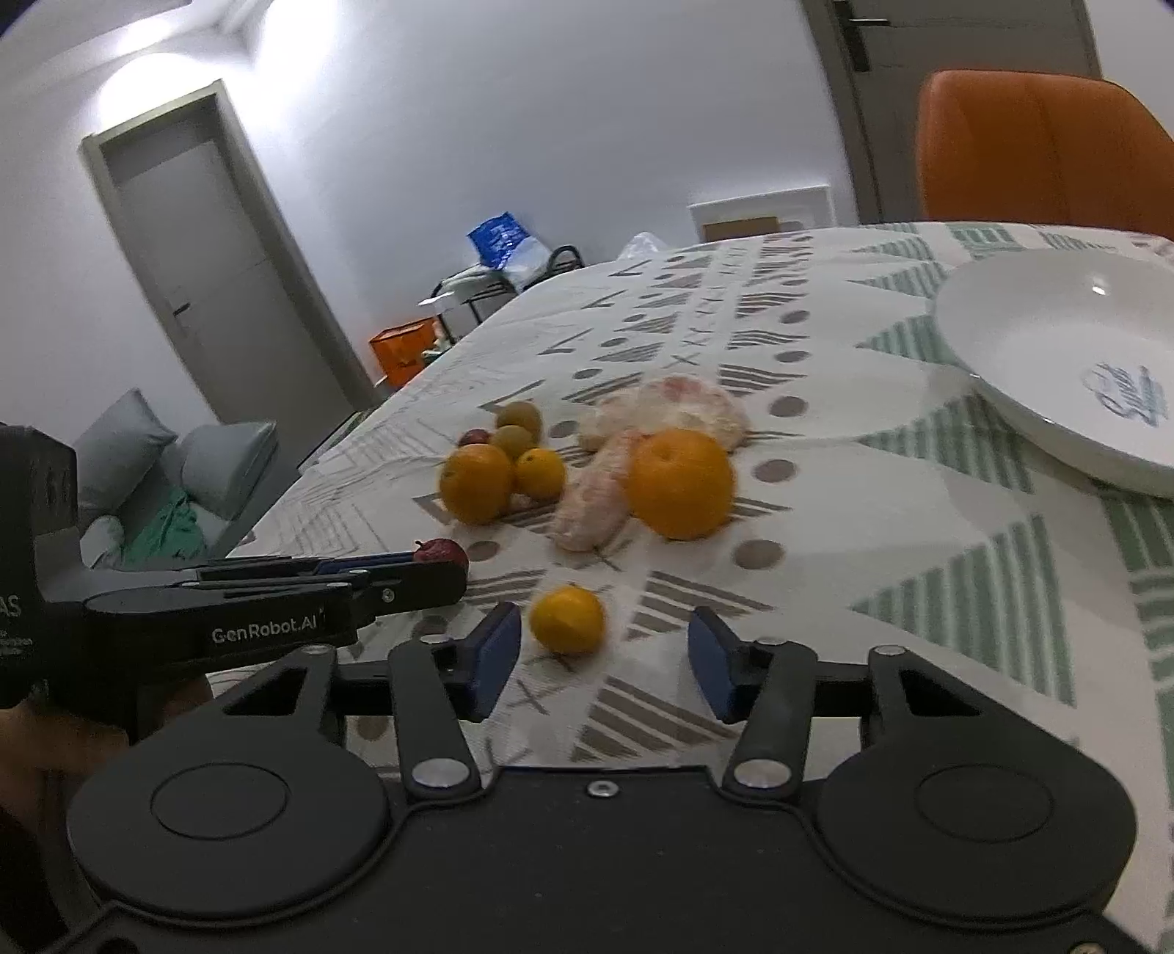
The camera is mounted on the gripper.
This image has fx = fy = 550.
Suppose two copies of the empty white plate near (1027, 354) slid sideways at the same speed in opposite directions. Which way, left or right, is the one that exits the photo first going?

right

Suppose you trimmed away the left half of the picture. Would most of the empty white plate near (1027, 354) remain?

yes

